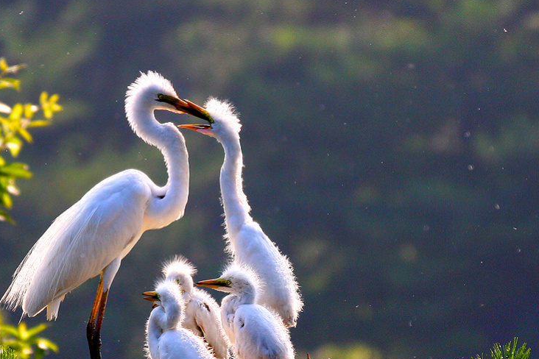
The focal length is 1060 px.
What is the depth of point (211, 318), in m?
2.143
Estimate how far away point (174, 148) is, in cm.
228.0
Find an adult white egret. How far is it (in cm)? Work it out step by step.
Location: (108, 221)
Edges: (52, 318), (176, 94)
Size in the image = sqrt((176 - 52)^2 + (318 - 94)^2) = 256 px
Physical size ≈ 55.0 cm
Distance from the camera = focal length * physical size / size in the image = 1060 * 55.0 / 256 = 227.7 cm
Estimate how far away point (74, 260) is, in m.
2.231
